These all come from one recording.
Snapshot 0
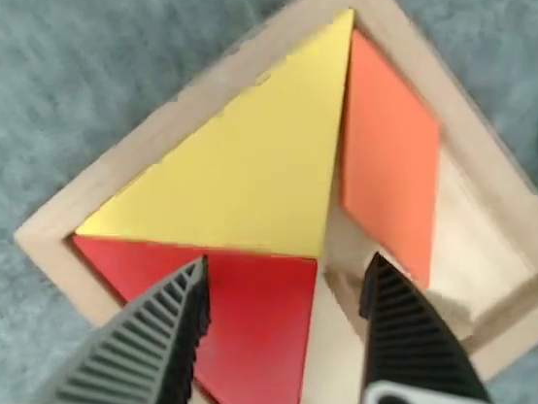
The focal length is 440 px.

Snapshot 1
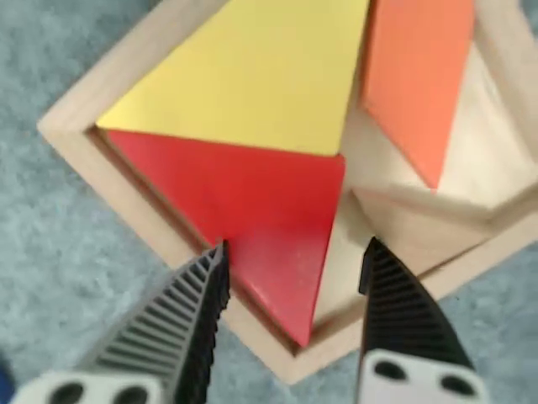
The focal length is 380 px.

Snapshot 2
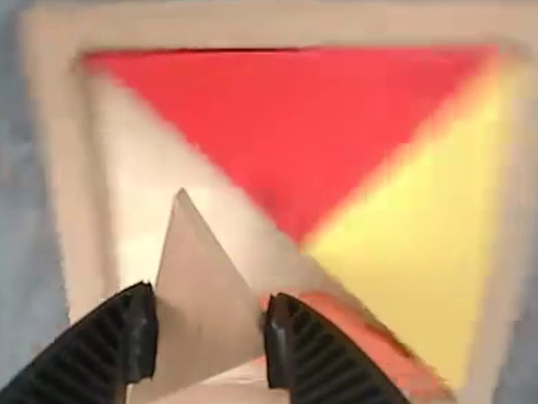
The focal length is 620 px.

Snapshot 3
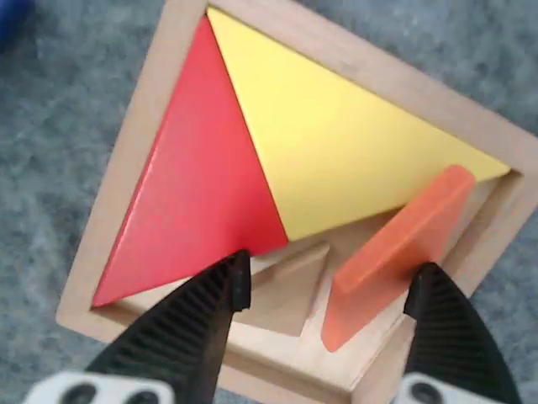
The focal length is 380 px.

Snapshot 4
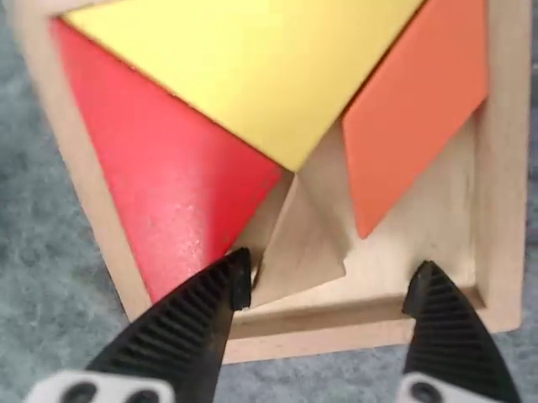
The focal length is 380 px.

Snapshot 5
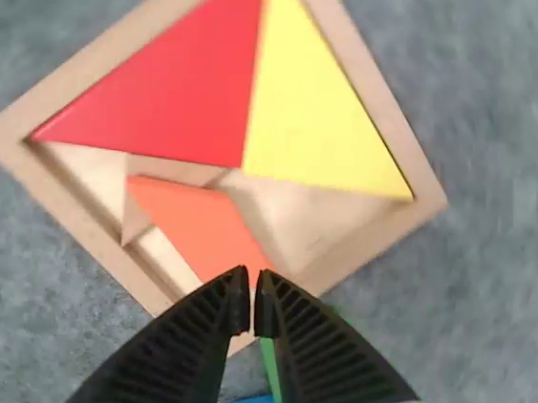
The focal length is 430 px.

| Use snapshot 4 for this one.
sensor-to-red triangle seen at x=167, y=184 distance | 10.7 centimetres |
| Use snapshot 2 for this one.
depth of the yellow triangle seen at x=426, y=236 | 16.3 centimetres |
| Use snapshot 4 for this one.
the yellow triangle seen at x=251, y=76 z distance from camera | 9.5 centimetres |
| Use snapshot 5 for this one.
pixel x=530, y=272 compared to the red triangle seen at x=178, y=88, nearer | the red triangle seen at x=178, y=88 |
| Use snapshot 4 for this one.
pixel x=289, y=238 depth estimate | 11.4 centimetres |
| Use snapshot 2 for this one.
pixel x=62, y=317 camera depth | 17.5 centimetres |
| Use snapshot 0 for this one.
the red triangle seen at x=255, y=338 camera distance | 12.7 centimetres |
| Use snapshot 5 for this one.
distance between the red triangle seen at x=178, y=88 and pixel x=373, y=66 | 6.8 centimetres |
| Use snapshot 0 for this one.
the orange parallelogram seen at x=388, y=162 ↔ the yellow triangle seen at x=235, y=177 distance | 4.2 centimetres |
